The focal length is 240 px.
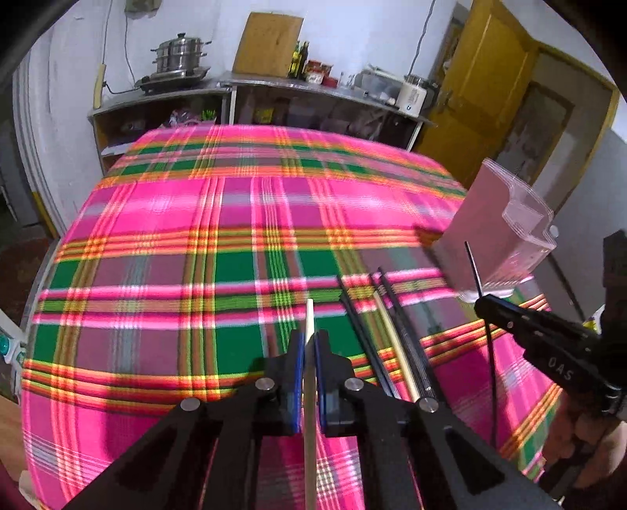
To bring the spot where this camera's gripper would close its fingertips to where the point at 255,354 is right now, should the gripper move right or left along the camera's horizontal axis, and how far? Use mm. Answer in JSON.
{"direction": "left", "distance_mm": 40}

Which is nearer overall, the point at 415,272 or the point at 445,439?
the point at 445,439

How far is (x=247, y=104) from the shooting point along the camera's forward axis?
3.574 feet

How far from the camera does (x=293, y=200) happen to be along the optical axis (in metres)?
0.283

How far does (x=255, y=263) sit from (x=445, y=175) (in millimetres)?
568

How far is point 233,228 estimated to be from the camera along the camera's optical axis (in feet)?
0.770

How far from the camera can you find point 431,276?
255mm

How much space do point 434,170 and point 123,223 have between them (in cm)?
65.9

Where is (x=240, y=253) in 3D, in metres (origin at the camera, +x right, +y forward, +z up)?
(-0.065, 0.218, 0.020)

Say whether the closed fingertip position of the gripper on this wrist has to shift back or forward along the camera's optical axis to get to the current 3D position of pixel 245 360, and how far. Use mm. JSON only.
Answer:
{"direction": "forward", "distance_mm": 30}

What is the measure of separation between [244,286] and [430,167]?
0.578m

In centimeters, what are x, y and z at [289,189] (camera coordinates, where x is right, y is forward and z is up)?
(-2.8, 29.6, 11.0)

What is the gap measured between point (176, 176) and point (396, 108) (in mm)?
1206

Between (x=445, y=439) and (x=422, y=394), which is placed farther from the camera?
(x=422, y=394)

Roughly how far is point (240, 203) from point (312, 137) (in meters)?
0.290

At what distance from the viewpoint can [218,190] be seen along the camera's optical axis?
0.268 metres

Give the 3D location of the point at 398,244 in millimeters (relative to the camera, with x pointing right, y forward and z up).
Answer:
(105, 275, 36)

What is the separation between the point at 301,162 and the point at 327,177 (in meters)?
0.055

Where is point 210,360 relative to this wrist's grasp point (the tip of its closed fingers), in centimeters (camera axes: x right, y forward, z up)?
(-7.1, 2.3, -2.7)

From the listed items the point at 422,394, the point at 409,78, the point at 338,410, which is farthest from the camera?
the point at 409,78

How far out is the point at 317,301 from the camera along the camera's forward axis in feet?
0.672

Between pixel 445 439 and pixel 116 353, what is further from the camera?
pixel 116 353

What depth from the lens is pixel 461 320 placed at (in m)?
0.224

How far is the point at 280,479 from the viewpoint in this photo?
0.372ft

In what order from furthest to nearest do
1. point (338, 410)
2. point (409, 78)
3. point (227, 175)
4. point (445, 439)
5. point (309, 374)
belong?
point (409, 78) → point (227, 175) → point (309, 374) → point (338, 410) → point (445, 439)

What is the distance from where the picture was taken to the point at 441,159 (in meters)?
1.386

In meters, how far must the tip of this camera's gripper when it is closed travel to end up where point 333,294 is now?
0.086
